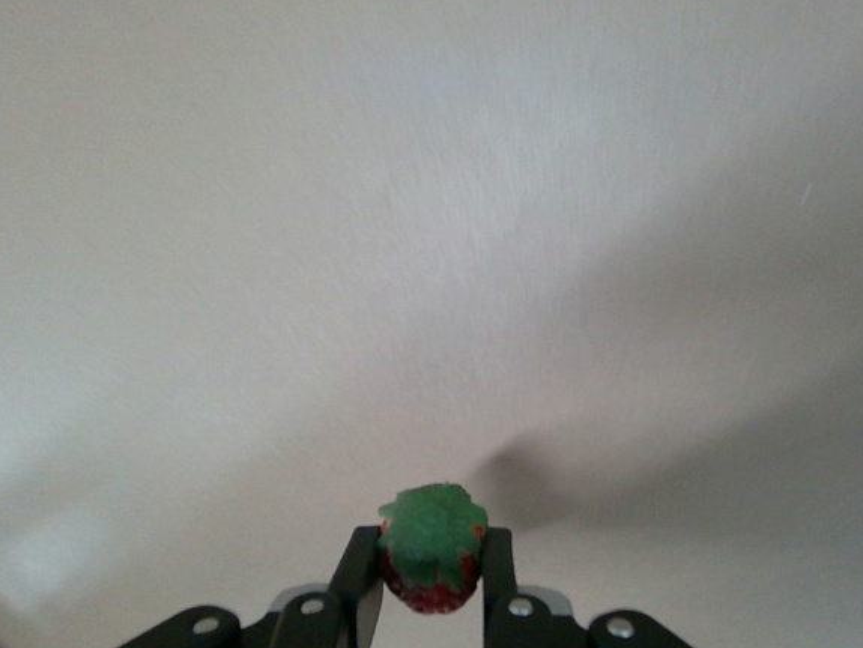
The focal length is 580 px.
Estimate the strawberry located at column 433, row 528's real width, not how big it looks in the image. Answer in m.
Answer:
0.026
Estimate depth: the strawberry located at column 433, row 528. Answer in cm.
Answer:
14.6
